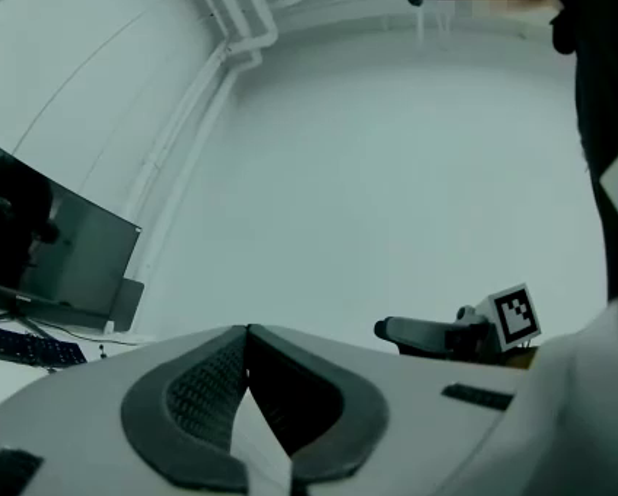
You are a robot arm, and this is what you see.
Q: i need the depth for the spot at (x=249, y=152)
A: Roughly 1342 mm.
Q: camera to the spot at (x=299, y=174) distance pls
A: Roughly 1202 mm.
Q: Tell me how far into the scene the spot at (x=207, y=75) sits, measured from the camera.
A: Roughly 1060 mm.
Q: checking depth order, the spot at (x=225, y=222) or the spot at (x=101, y=107) nearer the camera?
A: The spot at (x=101, y=107).
Q: please estimate depth for the spot at (x=317, y=251)
A: Roughly 1043 mm.
Q: What's the depth to the spot at (x=268, y=117)?
A: Roughly 1414 mm.
Q: Please compute the straight-line distance between the spot at (x=317, y=251) and the spot at (x=207, y=75).
A: Roughly 1307 mm.
